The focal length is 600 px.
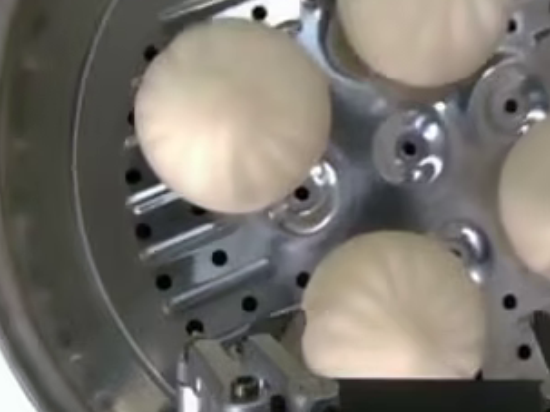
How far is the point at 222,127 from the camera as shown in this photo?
0.698 feet

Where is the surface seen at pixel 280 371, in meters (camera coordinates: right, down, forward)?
(0.002, 0.043, 0.161)

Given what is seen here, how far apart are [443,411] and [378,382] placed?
0.071 feet

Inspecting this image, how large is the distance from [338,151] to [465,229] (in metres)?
0.07

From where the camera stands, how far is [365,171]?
10.29 inches

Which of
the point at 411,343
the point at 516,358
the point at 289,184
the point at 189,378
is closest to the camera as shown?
the point at 189,378

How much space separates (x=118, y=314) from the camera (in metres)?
0.26

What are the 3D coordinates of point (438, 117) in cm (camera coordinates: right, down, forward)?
(7.3, -4.0, 25.7)

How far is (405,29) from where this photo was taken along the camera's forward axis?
221mm

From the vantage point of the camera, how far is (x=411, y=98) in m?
0.26

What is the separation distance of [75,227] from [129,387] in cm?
7.0

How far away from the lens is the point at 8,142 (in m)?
0.22

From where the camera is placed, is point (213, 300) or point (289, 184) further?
point (213, 300)

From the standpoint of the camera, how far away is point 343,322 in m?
0.22

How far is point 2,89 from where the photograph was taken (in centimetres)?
21.5

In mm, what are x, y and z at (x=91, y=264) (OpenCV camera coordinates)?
(-73, 24, 266)

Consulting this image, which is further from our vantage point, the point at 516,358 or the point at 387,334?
the point at 516,358

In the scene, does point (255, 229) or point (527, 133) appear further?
point (255, 229)

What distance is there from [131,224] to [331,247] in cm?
8.6

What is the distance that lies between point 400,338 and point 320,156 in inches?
3.05

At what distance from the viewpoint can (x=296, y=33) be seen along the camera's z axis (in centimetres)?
26.6

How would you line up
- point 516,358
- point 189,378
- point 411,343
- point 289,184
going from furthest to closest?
point 516,358, point 289,184, point 411,343, point 189,378
